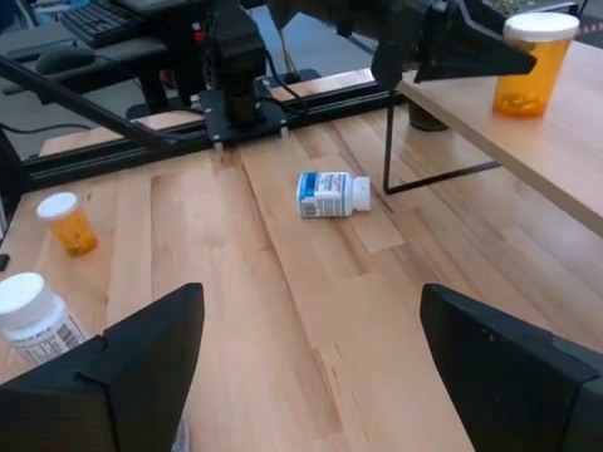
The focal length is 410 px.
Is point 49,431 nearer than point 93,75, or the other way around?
point 49,431

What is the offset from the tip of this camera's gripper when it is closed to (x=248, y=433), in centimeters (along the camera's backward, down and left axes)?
(-19.2, 13.6, 4.5)

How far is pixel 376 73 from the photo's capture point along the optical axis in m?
0.280

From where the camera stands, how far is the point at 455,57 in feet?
0.989

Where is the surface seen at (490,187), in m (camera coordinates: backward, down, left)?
(-0.503, -0.046, -0.227)

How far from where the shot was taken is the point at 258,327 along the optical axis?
1.229 feet

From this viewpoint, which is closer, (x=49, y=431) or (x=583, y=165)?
(x=49, y=431)

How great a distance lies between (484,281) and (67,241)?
17.64 inches

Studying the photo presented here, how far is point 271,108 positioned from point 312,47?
2660mm

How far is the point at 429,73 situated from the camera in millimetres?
306

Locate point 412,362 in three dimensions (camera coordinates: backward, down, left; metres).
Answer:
(-0.337, 0.111, -0.090)

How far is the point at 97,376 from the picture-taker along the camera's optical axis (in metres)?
0.058

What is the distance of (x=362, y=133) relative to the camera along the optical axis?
63.2 centimetres

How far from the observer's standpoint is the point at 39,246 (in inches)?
19.37

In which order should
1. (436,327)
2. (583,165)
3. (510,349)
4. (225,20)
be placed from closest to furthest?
(510,349) → (436,327) → (583,165) → (225,20)

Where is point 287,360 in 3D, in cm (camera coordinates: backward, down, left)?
(-34.6, 11.5, 1.3)

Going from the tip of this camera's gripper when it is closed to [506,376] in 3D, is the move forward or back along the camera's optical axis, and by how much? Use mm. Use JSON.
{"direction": "back", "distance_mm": 34}

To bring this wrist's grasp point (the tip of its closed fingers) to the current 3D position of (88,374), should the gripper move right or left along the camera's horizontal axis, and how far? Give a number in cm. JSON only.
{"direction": "left", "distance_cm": 3.6}

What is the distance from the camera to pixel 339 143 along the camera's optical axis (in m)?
0.616

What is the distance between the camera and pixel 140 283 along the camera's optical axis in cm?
43.0

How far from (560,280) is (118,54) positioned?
3.048ft

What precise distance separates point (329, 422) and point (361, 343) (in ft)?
0.243

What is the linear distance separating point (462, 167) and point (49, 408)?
559mm

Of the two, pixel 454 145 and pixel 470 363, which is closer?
pixel 470 363

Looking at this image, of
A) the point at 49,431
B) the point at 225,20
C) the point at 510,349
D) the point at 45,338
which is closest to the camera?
the point at 49,431

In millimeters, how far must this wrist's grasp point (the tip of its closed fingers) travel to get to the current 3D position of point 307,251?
336

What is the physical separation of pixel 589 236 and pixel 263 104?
48.3 cm
